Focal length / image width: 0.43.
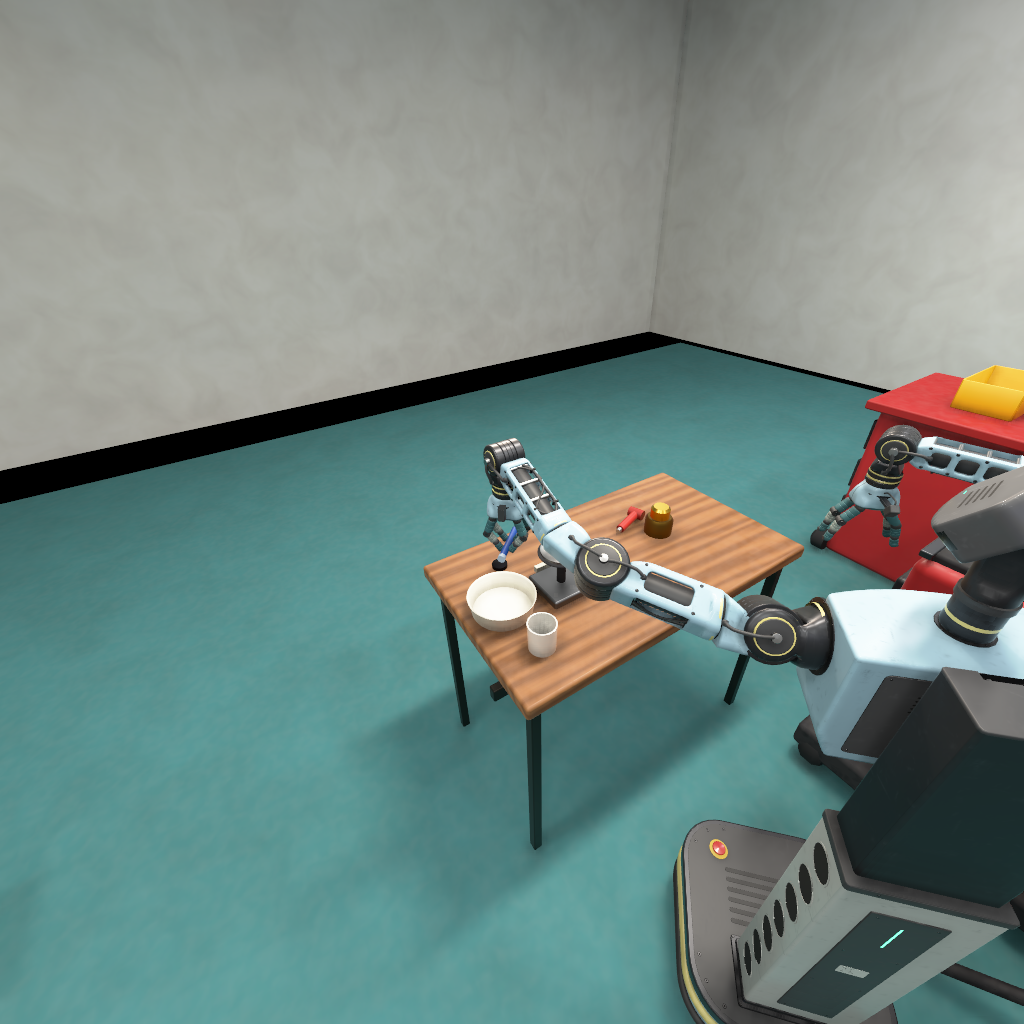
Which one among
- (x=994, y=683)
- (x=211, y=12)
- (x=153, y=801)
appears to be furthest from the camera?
(x=211, y=12)

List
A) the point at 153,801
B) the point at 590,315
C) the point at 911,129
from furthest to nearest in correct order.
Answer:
the point at 590,315
the point at 911,129
the point at 153,801

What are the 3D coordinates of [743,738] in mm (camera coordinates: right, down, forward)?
(892, 873, 1812)

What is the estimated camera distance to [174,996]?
50.15 inches

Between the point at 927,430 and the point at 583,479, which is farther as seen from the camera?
the point at 583,479

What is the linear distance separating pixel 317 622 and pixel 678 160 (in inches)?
269.47

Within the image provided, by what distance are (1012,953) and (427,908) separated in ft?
5.327

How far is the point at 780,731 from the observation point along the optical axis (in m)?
1.830

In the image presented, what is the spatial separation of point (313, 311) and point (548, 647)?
473.0cm

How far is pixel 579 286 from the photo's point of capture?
243.34 inches

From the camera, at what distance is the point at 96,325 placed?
390.8 centimetres

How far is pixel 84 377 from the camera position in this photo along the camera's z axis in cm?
401.7

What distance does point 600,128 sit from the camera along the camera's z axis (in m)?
5.374

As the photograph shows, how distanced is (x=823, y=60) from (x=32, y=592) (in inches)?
296.90

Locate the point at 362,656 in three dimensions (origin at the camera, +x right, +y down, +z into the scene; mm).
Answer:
(-702, 679, 2211)

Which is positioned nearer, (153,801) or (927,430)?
(153,801)

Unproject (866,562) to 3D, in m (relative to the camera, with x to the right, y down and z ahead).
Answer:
(1.927, 0.274, 2.557)

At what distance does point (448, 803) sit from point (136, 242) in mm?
4781

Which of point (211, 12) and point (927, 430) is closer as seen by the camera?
point (927, 430)

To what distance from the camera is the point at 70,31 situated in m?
3.178

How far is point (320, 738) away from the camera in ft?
6.158

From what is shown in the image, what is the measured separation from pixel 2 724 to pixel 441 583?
2.136m

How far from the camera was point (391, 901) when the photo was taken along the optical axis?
1430 millimetres
